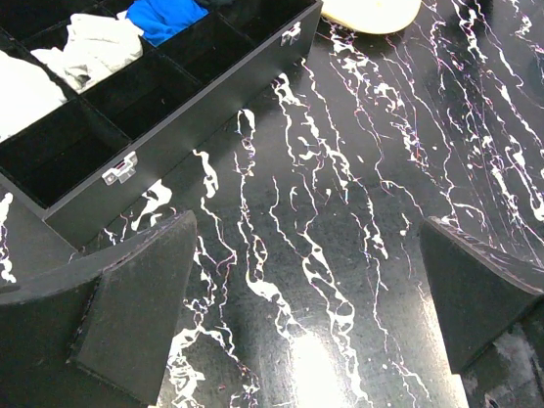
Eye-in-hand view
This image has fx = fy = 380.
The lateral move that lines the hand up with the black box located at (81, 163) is 21.7 cm left.
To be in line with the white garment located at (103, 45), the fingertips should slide 19.8 cm left.
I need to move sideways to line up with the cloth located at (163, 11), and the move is 15.8 cm left.
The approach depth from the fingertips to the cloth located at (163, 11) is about 30.6 cm.
